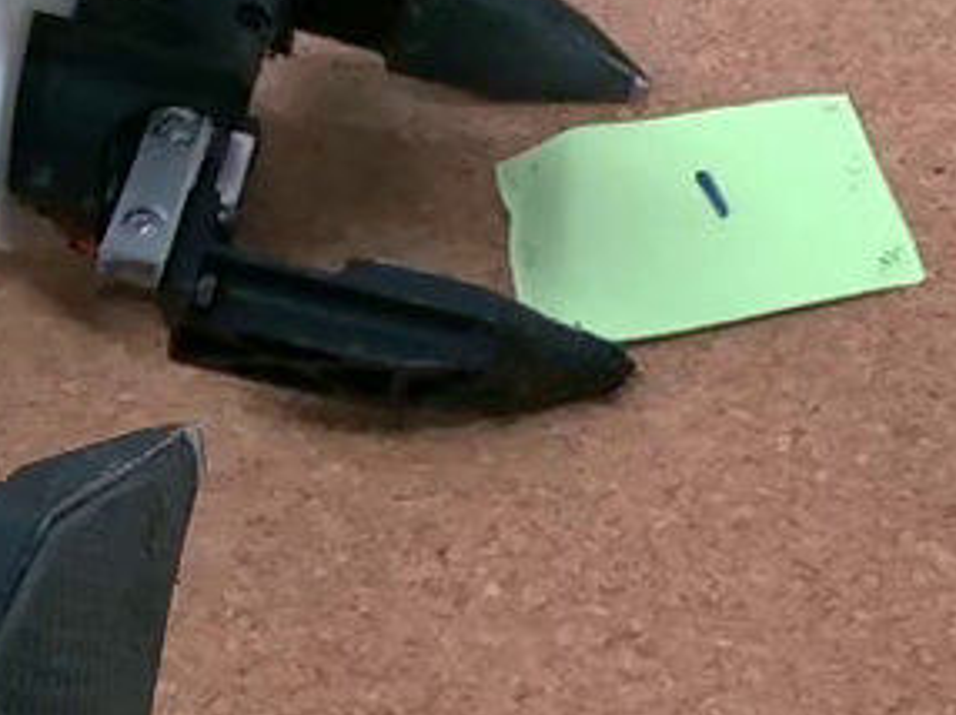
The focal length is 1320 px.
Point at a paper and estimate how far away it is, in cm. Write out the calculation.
Position in the image: (626, 252)
Edges: (512, 251), (884, 184)
Size in the image = sqrt((884 - 512)^2 + (251 - 184)^2) = 378 px
Physical size ≈ 7.3 cm
Distance = focal length * physical size / size in the image = 1320 * 7.3 / 378 = 25.5 cm
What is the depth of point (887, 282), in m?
0.240
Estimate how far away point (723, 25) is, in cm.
28.5
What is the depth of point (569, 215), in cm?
25.5
